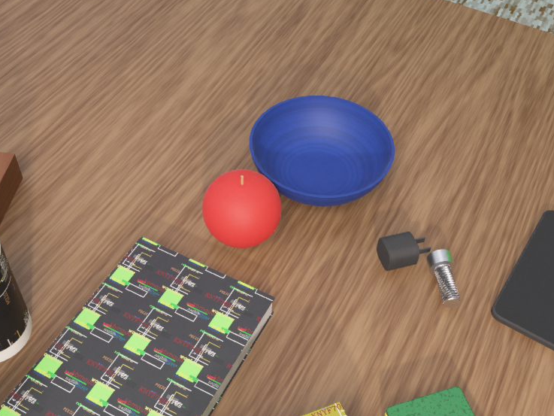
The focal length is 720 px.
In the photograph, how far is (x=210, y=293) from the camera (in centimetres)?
64.1

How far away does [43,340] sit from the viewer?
633 millimetres

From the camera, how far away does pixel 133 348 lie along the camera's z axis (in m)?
0.603

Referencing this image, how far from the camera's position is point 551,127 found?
2.759 feet

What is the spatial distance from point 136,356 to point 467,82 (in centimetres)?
53.6

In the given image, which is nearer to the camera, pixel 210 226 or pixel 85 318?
pixel 85 318

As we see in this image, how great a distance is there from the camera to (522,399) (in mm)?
613

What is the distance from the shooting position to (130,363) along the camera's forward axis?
59.4 cm

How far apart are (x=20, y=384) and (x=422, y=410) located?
32.3 cm

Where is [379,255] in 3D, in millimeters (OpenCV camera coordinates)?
(100, 46, 702)

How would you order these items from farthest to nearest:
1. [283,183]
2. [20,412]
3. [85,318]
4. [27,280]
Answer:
[283,183] > [27,280] > [85,318] > [20,412]

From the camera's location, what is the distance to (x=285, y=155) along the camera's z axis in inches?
30.91

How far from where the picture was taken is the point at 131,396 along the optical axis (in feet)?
1.885

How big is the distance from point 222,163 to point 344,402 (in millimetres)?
300

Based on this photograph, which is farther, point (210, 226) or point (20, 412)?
point (210, 226)

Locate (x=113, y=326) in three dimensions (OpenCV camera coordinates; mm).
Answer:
(-140, 102, 616)

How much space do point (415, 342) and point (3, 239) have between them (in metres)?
0.406
